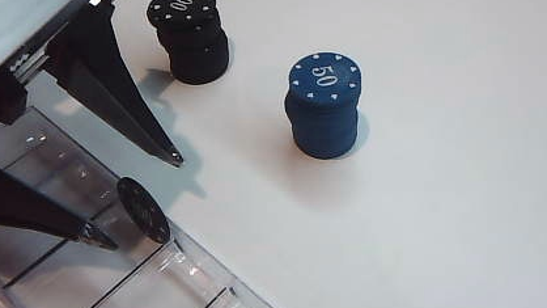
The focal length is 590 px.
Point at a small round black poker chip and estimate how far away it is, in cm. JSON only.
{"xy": [144, 210], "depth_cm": 29.4}
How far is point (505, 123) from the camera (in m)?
0.363
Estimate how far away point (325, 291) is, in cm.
29.1
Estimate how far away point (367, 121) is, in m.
0.366
